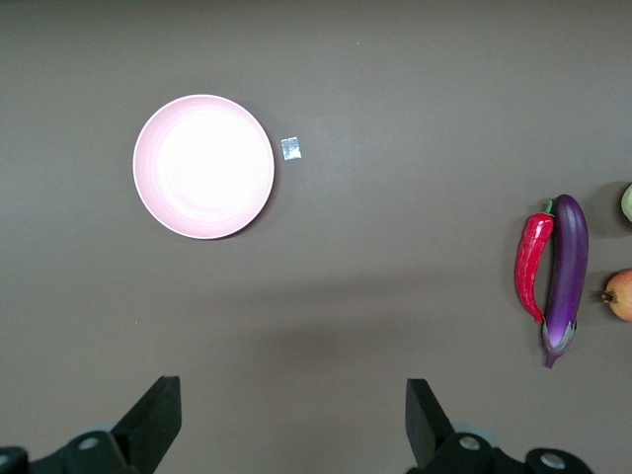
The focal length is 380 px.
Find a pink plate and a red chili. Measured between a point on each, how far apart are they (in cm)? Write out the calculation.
Pink plate: at (202, 152), depth ≈ 54.6 cm
Red chili: at (538, 229), depth ≈ 52.3 cm
Offset in the image plane ≈ 48.1 cm
Depth offset = 54.6 − 52.3 = 2.3 cm
Straight-line distance = √(offset in the image plane² + depth offset²) = √(48.1² + 2.3²) = 48.2 cm
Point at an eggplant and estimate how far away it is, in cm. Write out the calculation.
Location: (571, 229)
Opposite edges: (559, 356), (573, 198)
Size in pixels = √((573 − 559)² + (356 − 198)²) = 159 px
Actual size ≈ 22.7 cm
Distance = focal length × actual size / size in pixels = 380 × 22.7 / 159 = 54.3 cm
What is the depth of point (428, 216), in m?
0.552
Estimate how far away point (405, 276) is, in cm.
56.1
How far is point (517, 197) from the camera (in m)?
0.547
